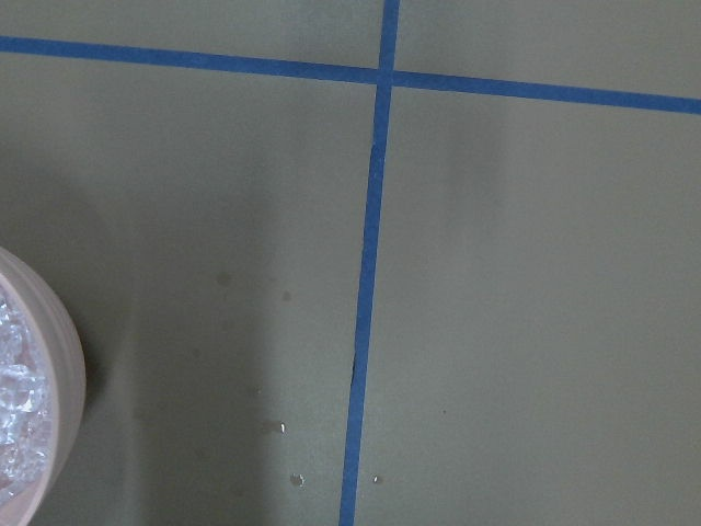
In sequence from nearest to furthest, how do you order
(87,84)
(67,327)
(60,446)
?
(60,446)
(67,327)
(87,84)

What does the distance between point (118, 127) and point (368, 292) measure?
19.5 centimetres

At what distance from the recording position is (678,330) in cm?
34.6

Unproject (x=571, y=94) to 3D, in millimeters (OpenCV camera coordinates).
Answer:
(145, -110, 335)

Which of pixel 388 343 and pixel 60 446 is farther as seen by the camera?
pixel 388 343

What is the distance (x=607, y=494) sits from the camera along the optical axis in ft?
1.15

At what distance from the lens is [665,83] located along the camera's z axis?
0.34m

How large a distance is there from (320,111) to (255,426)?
215 mm

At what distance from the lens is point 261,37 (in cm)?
32.7

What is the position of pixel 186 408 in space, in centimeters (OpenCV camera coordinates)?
(-11.1, 9.8, 33.9)

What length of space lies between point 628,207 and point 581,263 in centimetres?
4.9

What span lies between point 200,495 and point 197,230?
0.18 metres

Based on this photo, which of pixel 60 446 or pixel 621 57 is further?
pixel 621 57

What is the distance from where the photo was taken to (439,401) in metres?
0.34

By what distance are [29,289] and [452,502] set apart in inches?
11.53

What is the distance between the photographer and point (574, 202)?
1.113 ft

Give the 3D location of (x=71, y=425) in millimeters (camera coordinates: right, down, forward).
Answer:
(-149, 87, 269)

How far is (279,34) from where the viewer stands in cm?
32.7

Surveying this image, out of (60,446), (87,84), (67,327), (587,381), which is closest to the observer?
(60,446)

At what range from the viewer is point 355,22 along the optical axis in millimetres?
328

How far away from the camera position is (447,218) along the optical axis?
33.8cm

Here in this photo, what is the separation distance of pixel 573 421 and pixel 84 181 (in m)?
0.36

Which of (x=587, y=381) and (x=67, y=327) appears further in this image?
(x=587, y=381)
